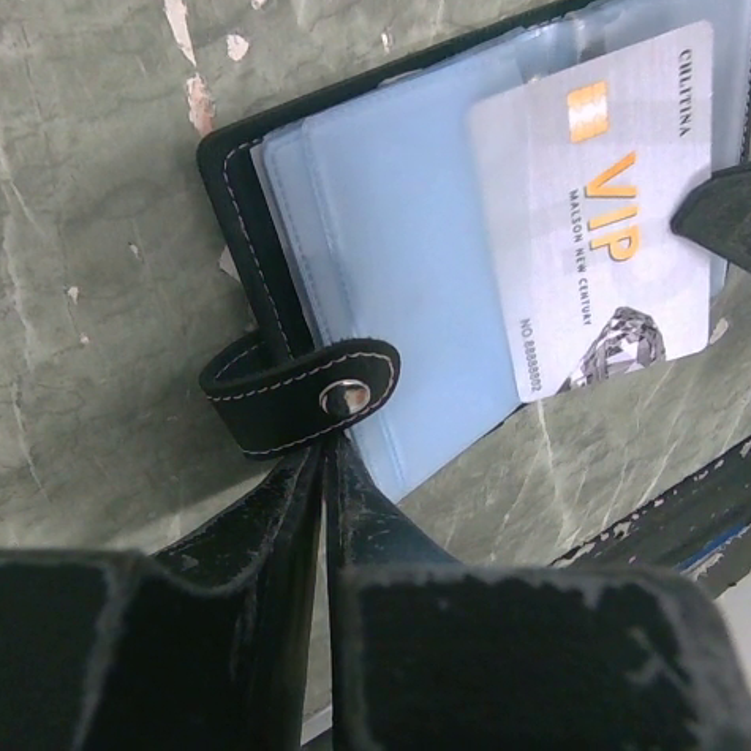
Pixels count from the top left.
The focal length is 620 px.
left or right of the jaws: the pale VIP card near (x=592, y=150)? Right
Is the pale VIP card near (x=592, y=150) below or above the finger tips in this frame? Above
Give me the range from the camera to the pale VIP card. 14 cm
